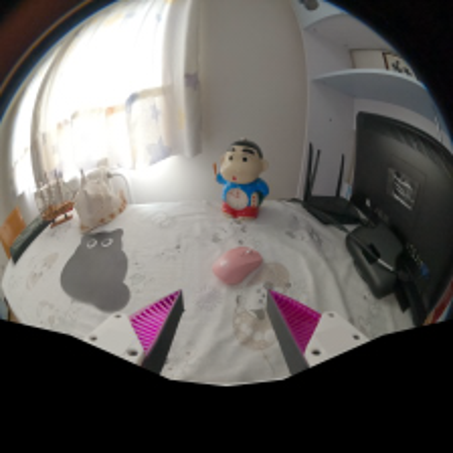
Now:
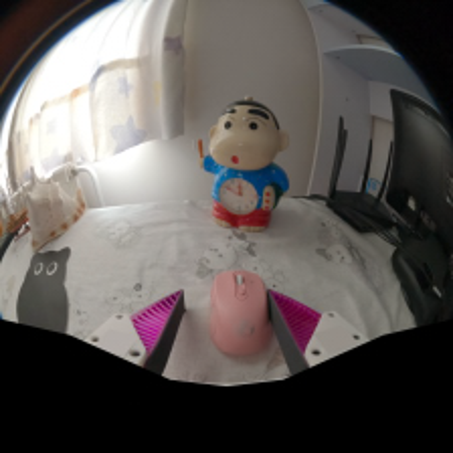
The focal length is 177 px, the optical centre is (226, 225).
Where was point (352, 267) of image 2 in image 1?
[309, 243]
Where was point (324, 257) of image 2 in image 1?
[290, 236]
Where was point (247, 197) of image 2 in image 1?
[242, 199]
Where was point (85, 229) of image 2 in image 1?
[132, 217]
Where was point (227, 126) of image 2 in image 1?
[230, 159]
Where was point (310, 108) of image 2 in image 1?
[298, 129]
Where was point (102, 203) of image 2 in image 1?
[133, 201]
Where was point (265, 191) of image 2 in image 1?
[252, 195]
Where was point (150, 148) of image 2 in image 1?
[176, 161]
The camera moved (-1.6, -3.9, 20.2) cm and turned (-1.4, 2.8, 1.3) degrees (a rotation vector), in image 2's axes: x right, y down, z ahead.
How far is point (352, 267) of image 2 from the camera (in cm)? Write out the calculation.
Match in image 1: (309, 243)
Lens distortion: too large to triangulate
Depth: about 23.8 cm
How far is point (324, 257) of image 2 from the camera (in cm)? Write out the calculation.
Match in image 1: (290, 236)
Lens distortion: too large to triangulate
Depth: about 26.1 cm
